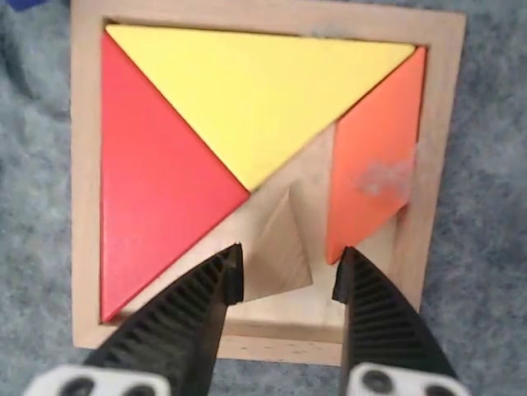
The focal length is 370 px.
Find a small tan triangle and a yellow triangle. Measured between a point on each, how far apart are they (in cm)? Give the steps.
Small tan triangle: pixel (280, 244), depth ≈ 13.0 cm
Yellow triangle: pixel (256, 99), depth ≈ 12.0 cm
Offset in the image plane ≈ 4.9 cm
Depth offset = 13.0 - 12.0 = 1.0 cm
Straight-line distance = √(offset in the image plane² + depth offset²) = √(4.9² + 1.0²) = 5.0 cm
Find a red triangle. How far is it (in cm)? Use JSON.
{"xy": [157, 190], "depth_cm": 12.5}
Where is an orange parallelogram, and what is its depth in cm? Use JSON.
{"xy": [375, 173], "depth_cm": 12.4}
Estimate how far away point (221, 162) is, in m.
0.123
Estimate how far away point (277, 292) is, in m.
0.131
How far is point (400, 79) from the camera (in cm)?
11.7
